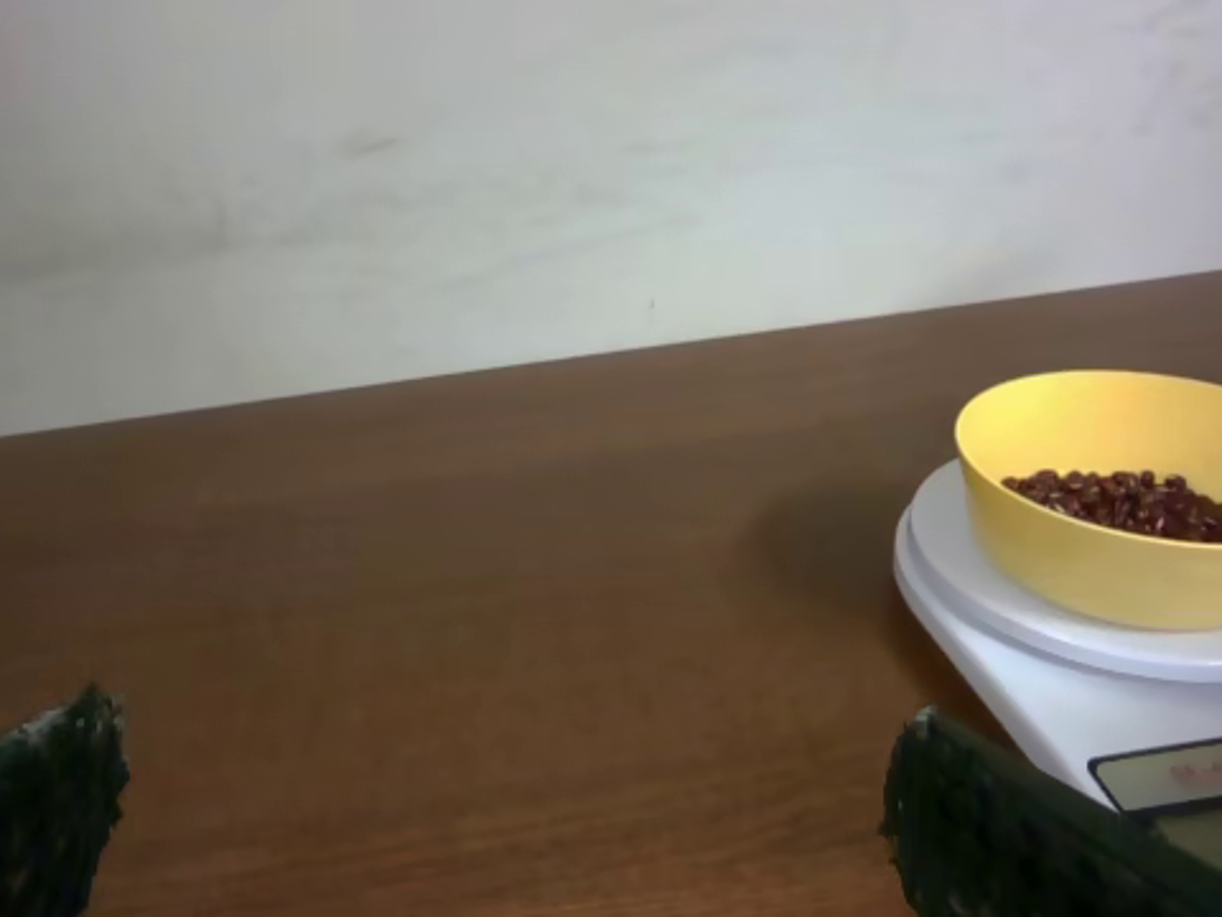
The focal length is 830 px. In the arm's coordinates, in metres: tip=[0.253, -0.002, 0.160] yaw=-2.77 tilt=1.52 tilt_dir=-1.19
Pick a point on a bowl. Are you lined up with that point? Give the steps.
Bowl: at (1141, 574)
Going straight down, the gripper lands: below the picture
Gap right in the picture ≈ 0.184 m
Gap up in the picture ≈ 0.142 m
Picture right, in the arm's axes = (cos(yaw), sin(yaw)) = (cos(-2.77), sin(-2.77)) = (-0.932, -0.363)
Picture up, in the arm's axes = (-sin(yaw), cos(yaw)) = (0.363, -0.932)
Move = gap right × picture right + gap up × picture up = 0.184 × (-0.932, -0.363) + 0.142 × (0.363, -0.932) = (-0.120, -0.199) m
New position = tip + move = (0.253, -0.002) + (-0.120, -0.199) = (0.133, -0.201) m
Length of the move = √((-0.120)² + (-0.199)²) = 0.232 m
Lined up (within 0.02 m)? 0.232 ≥ 0.02, so no
